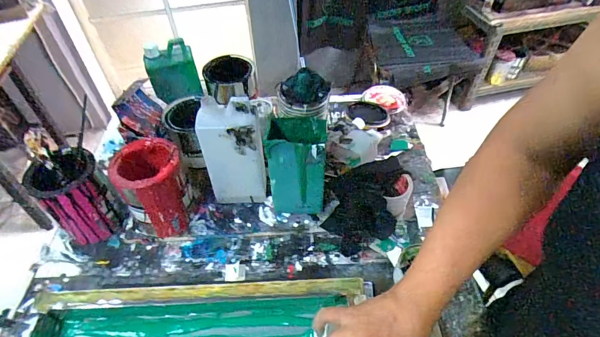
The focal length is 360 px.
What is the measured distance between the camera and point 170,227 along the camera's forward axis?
63.0 cm

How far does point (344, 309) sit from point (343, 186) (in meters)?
0.312

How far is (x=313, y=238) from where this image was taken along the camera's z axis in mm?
659

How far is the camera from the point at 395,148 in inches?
31.82

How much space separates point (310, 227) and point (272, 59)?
113.0 centimetres

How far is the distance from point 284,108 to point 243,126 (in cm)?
16.9

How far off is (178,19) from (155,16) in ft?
0.384

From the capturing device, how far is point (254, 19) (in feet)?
4.647

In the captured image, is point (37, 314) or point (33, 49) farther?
point (33, 49)

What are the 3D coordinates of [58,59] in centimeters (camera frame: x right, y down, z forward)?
(-119.1, -53.7, 178.1)

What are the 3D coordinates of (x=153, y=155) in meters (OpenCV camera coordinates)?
(-0.243, -0.022, 0.599)

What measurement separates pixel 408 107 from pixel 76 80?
5.815 ft

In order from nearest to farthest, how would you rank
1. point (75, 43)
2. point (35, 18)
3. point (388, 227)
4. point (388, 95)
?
1. point (388, 227)
2. point (388, 95)
3. point (35, 18)
4. point (75, 43)

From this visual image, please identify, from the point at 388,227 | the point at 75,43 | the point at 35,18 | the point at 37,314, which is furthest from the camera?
the point at 75,43

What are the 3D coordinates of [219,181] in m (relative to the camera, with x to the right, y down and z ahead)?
(-0.148, 0.024, 0.659)

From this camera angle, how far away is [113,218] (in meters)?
0.672

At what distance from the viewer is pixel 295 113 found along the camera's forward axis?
706mm

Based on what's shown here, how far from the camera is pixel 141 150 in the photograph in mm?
605

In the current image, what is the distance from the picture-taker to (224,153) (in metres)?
0.602

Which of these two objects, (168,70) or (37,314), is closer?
(37,314)

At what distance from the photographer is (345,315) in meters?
0.430

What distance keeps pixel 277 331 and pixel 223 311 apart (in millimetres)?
90

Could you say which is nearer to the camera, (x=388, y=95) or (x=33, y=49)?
(x=388, y=95)
